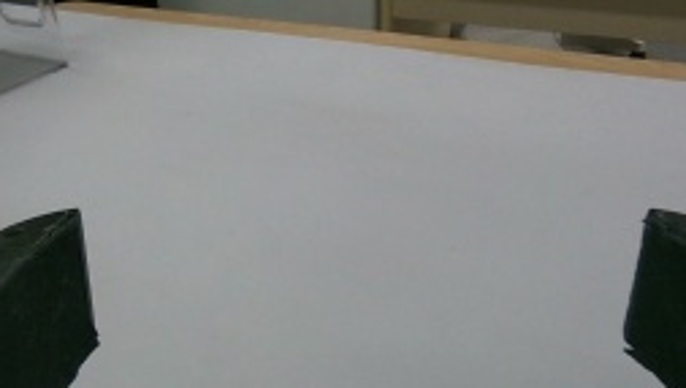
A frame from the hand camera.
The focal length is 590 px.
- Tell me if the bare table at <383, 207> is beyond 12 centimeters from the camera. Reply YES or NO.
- YES
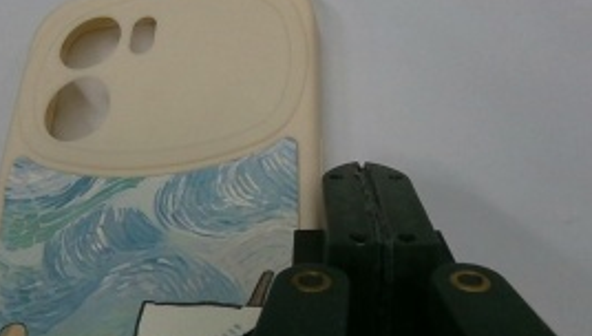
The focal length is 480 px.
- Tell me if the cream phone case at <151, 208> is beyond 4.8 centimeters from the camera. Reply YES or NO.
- YES
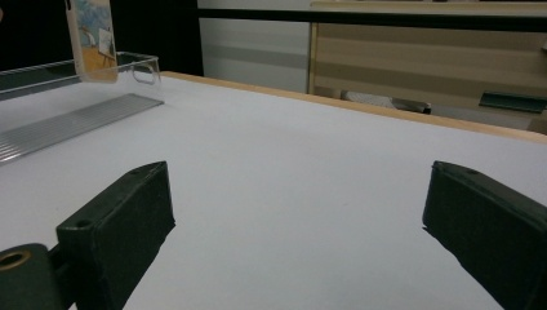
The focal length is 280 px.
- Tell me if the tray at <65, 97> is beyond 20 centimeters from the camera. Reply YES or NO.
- YES
